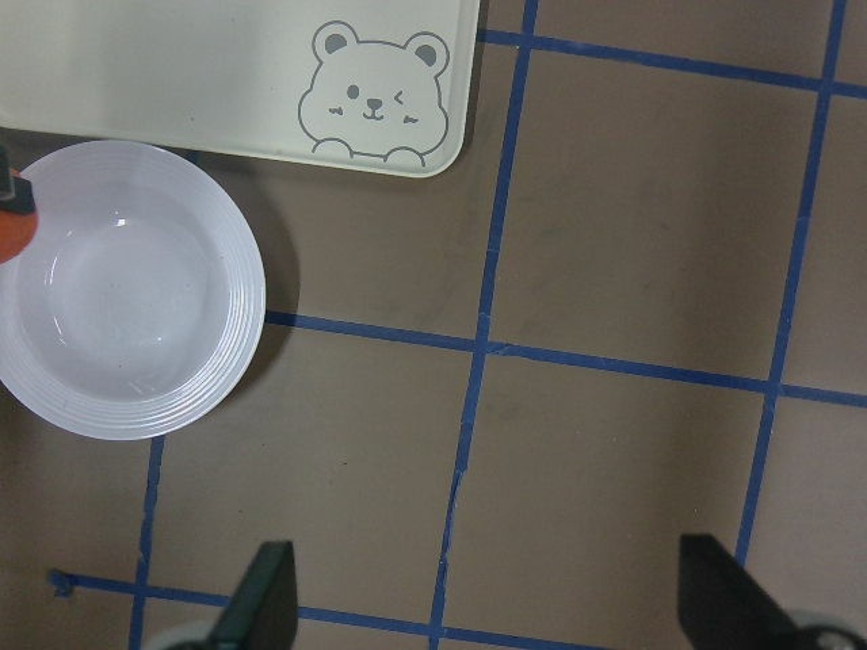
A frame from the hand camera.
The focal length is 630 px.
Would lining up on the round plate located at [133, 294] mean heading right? No
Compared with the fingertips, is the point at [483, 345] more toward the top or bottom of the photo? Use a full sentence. The point at [483, 345] is nearer the top of the photo than the fingertips.
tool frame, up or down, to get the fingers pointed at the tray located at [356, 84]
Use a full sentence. For pointing at the tray located at [356, 84], the required vertical shift in the gripper's own frame is up.
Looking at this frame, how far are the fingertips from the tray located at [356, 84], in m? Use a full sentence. From the end effector fingertips to the tray it is 0.410m.
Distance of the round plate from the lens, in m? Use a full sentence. The distance from the camera to the round plate is 0.495m.
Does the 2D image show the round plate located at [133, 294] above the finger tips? Yes.
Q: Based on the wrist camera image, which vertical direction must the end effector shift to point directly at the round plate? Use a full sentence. To face the round plate head-on, the arm should shift in its camera frame up.
